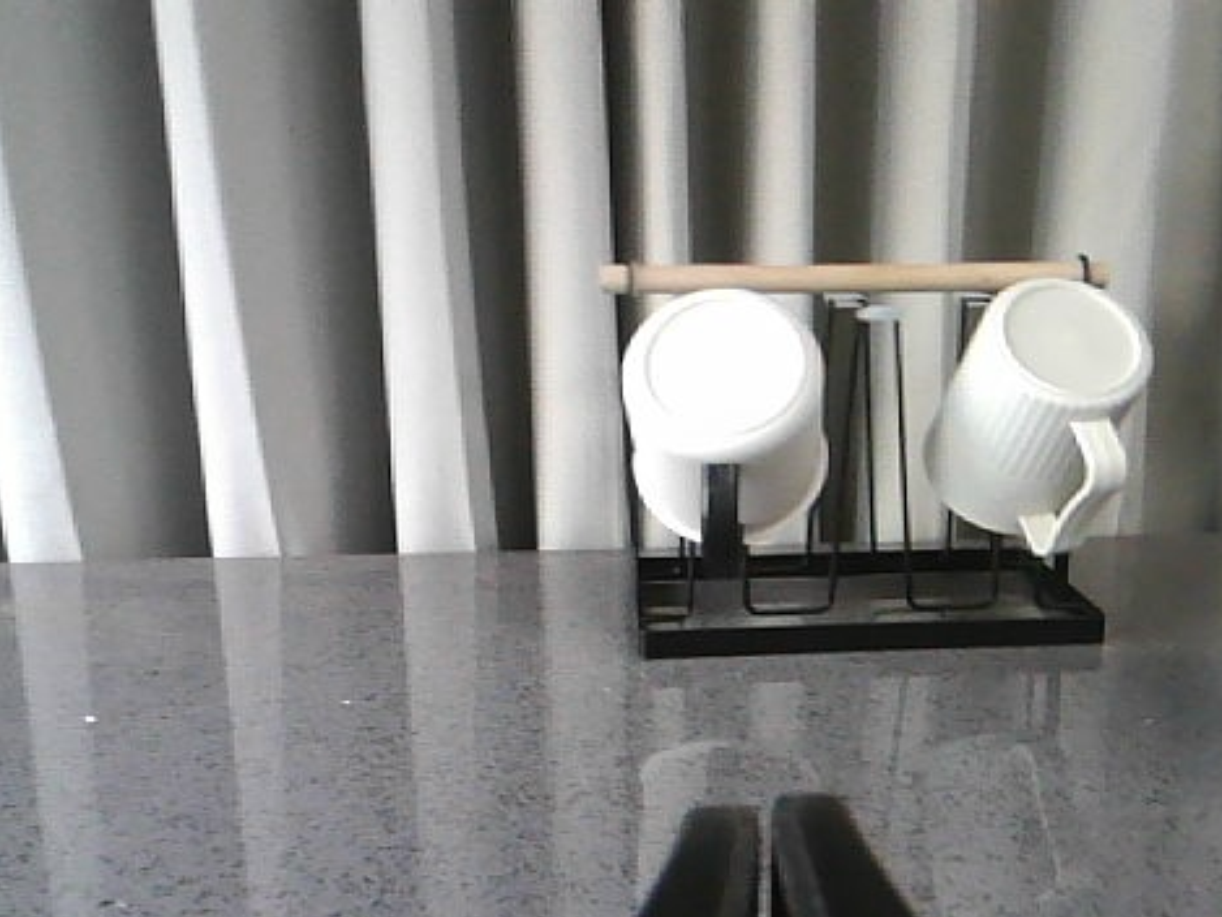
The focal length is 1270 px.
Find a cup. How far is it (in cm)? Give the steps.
Location: (1027, 457)
Endpoints: (988, 528), (1104, 295)
Size in the image = sqrt((1104 - 988)^2 + (528 - 295)^2) = 260 px
True size: about 11.7 cm
Depth = focal length * true size / size in the image = 1270 * 11.7 / 260 = 57.1 cm
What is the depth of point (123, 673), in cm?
57.1
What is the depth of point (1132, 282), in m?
0.757
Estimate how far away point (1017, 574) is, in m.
0.700
